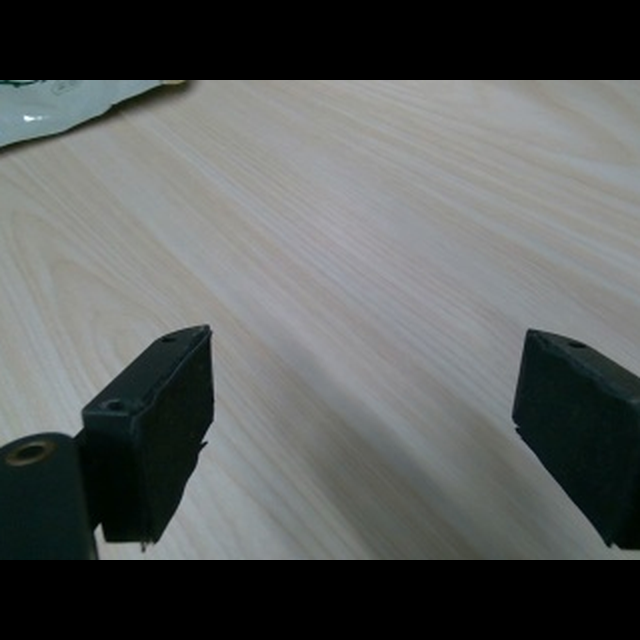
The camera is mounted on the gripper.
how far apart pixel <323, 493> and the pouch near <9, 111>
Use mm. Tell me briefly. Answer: About 245 millimetres.
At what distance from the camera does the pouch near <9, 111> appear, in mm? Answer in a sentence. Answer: That's 222 millimetres.
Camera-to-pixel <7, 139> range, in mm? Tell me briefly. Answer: Somewhere near 220 millimetres.
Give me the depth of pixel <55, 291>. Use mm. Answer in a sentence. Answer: I'd say 175 millimetres.
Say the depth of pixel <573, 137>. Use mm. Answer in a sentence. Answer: It's about 156 millimetres away.
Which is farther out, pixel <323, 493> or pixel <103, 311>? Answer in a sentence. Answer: Pixel <103, 311> lies farther out.
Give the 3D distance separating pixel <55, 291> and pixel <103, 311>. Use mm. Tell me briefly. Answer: Just about 27 millimetres.
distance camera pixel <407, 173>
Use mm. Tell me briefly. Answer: 164 millimetres.
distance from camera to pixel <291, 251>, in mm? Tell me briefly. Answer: Somewhere near 160 millimetres.
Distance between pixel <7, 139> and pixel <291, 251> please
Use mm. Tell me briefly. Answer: Somewhere around 174 millimetres.
